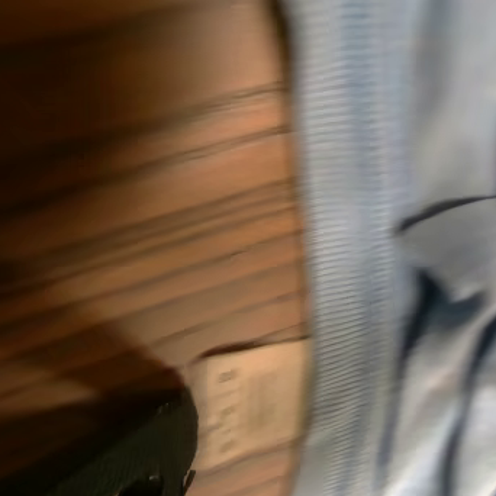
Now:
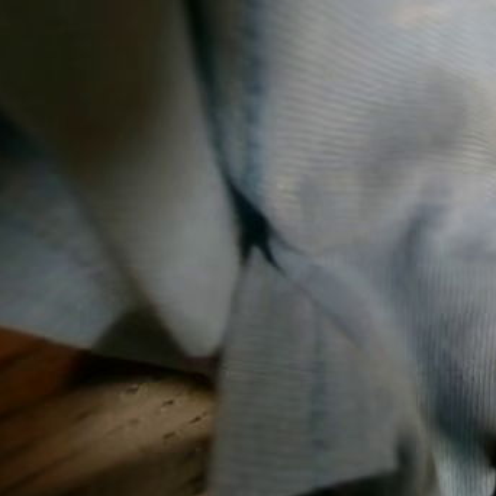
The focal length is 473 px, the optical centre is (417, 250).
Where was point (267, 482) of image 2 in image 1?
on the gripper
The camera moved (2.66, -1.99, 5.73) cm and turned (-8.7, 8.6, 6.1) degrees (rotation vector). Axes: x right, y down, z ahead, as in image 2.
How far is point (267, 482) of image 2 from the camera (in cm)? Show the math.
In image 1: it moves with the camera, so can't triangulate
Depth ≈ 6.0 cm
